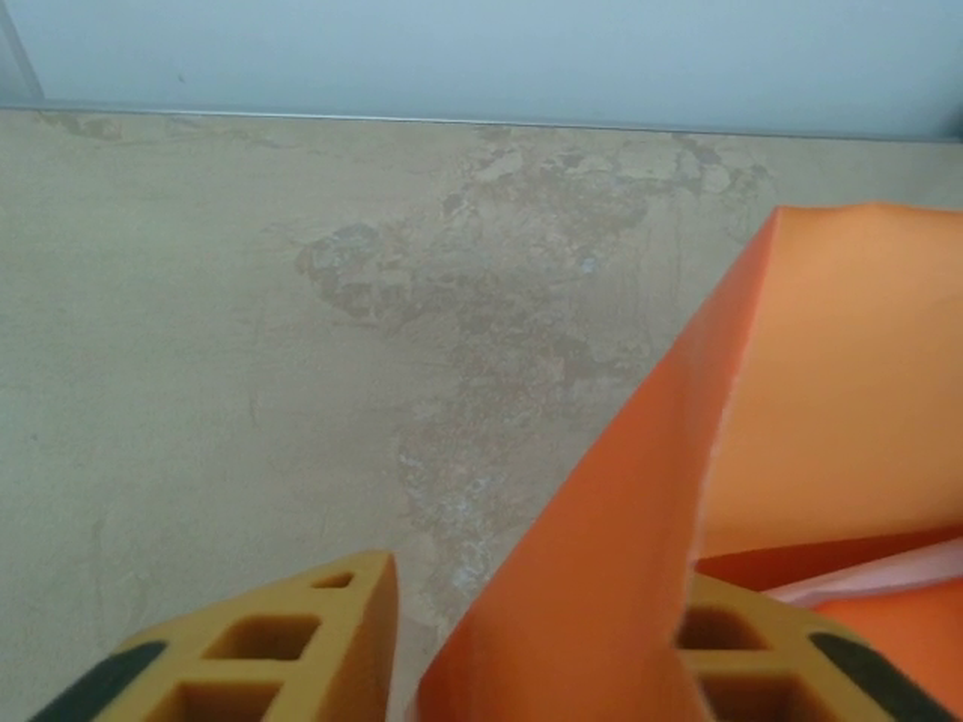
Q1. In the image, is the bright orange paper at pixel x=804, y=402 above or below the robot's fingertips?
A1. Above.

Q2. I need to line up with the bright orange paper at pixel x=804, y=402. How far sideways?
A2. Right by 5.0 centimetres.

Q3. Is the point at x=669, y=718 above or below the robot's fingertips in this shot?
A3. Below.

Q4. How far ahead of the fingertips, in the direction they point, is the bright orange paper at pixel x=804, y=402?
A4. 0.9 centimetres.

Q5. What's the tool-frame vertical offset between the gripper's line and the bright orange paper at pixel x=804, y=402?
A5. Up by 2.6 centimetres.

